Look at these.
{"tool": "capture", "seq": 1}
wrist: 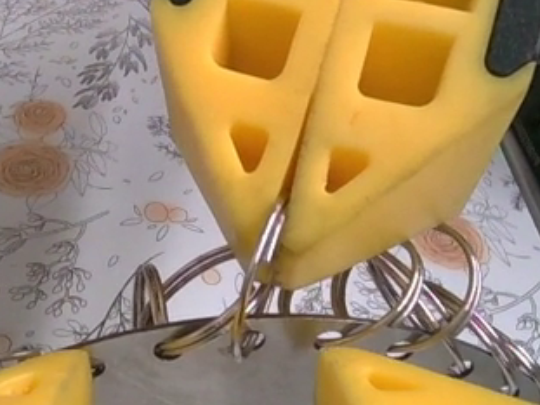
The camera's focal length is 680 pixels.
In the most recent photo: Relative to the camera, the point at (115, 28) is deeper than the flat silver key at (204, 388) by 32 cm.
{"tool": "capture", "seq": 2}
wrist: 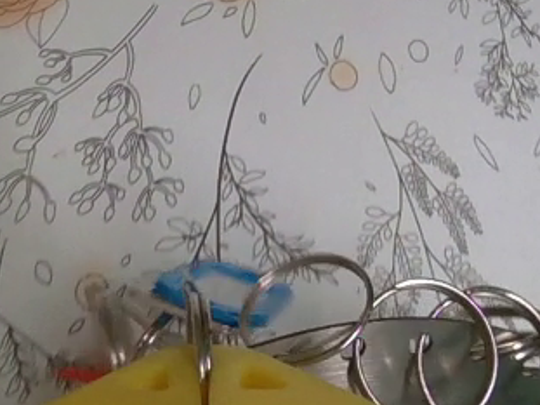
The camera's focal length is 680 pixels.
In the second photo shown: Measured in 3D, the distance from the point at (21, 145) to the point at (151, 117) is 4 cm.
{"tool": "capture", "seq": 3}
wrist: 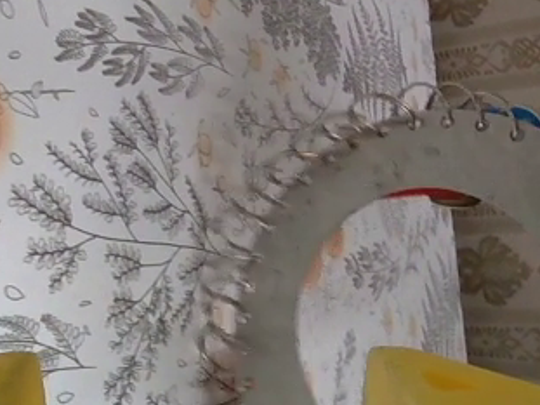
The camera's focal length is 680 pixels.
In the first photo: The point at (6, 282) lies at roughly 26 cm from the camera.
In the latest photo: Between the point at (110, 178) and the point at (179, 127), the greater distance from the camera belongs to the point at (179, 127).
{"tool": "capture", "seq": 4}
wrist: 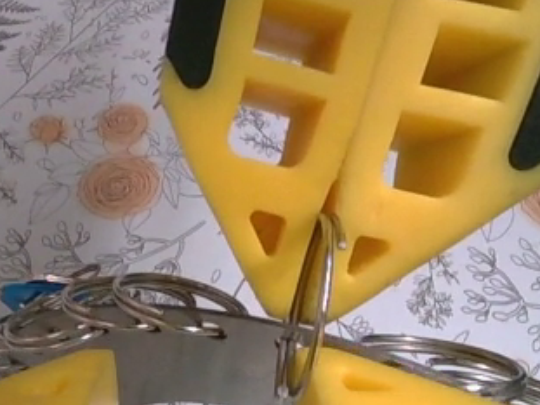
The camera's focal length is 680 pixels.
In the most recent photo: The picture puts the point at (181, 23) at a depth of 8 cm.
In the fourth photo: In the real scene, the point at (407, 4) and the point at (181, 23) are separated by 3 cm, point to point.
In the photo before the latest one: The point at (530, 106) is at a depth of 69 cm.
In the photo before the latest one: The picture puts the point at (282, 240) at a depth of 24 cm.
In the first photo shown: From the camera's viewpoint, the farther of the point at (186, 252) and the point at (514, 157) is the point at (514, 157).
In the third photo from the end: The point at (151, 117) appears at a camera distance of 18 cm.
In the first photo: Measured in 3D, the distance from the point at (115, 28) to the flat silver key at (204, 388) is 36 cm.
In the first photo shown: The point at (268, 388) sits 10 cm from the camera.
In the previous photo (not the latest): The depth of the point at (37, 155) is 19 cm.
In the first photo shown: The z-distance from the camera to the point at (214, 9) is 9 cm.
